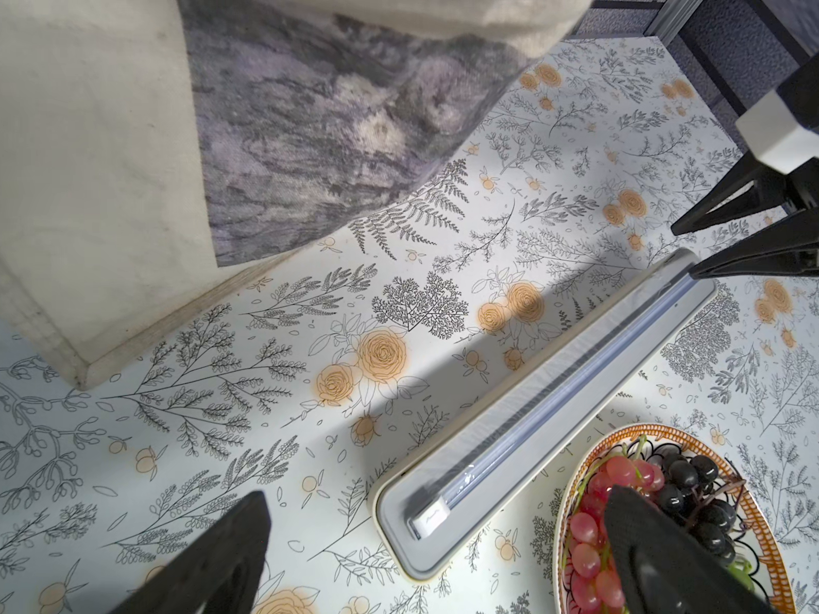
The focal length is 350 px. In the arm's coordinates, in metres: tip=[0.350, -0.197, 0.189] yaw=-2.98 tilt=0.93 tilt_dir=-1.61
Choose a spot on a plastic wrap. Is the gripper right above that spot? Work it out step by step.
Plastic wrap: pixel (456, 481)
Spot straight below the gripper: (384, 492)
Gap right in the picture ≈ 0.041 m
Gap up in the picture ≈ 0.004 m
Picture right, in the arm's axes = (cos(yaw), sin(yaw)) = (cos(-2.98), sin(-2.98)) = (-0.987, -0.161)
Picture up, in the arm's axes = (-sin(yaw), cos(yaw)) = (0.161, -0.987)
Move = gap right · picture right + gap up · picture up = 0.041 · (-0.987, -0.161) + 0.004 · (0.161, -0.987) = (-0.040, -0.011) m
New position = tip + move = (0.350, -0.197) + (-0.040, -0.011) = (0.310, -0.208) m
Distance to move = √((-0.040)² + (-0.011)²) = 0.041 m
Lined up (within 0.02 m)? 0.041 ≥ 0.02, so no
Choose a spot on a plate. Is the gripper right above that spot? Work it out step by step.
Plate: pixel (758, 546)
Spot straight below the gripper: (384, 492)
Gap right in the picture ≈ 0.308 m
Gap up in the picture ≈ -0.040 m
Picture right, in the arm's axes = (cos(yaw), sin(yaw)) = (cos(-2.98), sin(-2.98)) = (-0.987, -0.161)
Picture up, in the arm's axes = (-sin(yaw), cos(yaw)) = (0.161, -0.987)
Move = gap right · picture right + gap up · picture up = 0.308 · (-0.987, -0.161) + (-0.040) · (0.161, -0.987) = (-0.310, -0.010) m
New position = tip + move = (0.350, -0.197) + (-0.310, -0.010) = (0.040, -0.207) m
Distance to move = √((-0.310)² + (-0.010)²) = 0.310 m
Lined up (within 0.02 m)? 0.310 ≥ 0.02, so no
